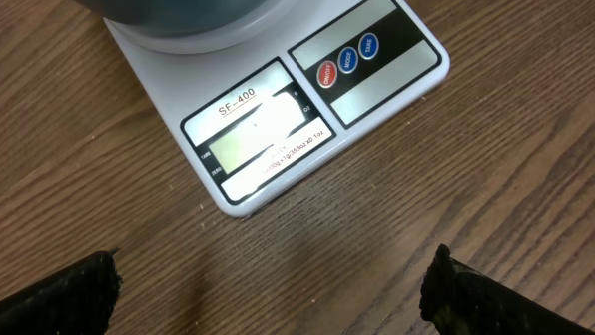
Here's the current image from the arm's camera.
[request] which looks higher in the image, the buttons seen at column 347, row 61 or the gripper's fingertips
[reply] The buttons seen at column 347, row 61.
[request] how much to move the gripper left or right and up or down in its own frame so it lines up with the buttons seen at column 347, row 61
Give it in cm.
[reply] Right by 4.0 centimetres / up by 4.0 centimetres.
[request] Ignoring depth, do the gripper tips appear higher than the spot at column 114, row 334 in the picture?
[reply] Yes.
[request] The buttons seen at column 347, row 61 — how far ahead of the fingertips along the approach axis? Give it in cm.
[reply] 11.4 centimetres.
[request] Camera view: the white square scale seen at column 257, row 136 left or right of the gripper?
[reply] Left.
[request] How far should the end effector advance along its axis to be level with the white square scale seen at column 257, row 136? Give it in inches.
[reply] 3.6 inches.
